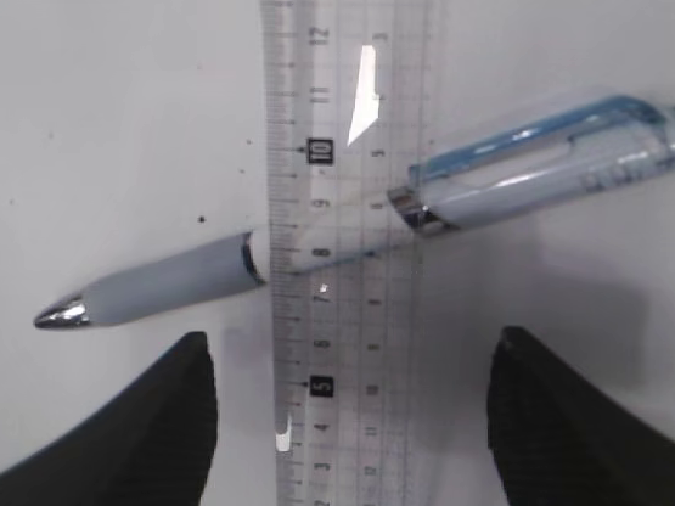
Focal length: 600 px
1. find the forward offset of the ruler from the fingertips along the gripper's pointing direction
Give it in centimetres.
2.4 cm
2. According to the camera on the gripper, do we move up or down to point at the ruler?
up
